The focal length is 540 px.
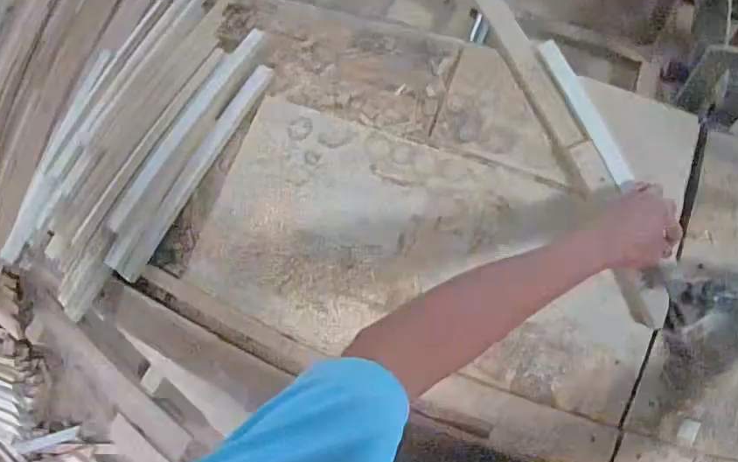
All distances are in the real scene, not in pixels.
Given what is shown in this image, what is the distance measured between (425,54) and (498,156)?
196mm

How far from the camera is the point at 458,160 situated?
0.682 metres

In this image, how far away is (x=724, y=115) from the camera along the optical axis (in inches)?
26.48

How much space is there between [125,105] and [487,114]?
1.795 feet

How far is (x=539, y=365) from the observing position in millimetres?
612

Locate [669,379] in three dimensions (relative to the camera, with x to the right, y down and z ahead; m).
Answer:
(0.369, 0.194, 0.576)

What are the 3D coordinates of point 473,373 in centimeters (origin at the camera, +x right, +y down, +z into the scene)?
(12.3, 17.2, 62.0)

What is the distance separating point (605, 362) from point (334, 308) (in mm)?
344

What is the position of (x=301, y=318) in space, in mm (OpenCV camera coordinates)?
(-86, 113, 681)

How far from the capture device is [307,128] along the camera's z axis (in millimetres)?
743

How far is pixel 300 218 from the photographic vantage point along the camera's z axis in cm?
71.1

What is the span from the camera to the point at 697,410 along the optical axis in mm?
555

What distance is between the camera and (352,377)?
0.341 m

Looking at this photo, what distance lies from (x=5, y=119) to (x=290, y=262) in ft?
4.568

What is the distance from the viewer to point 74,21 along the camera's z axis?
1.508 metres

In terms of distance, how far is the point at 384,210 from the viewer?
0.692 metres
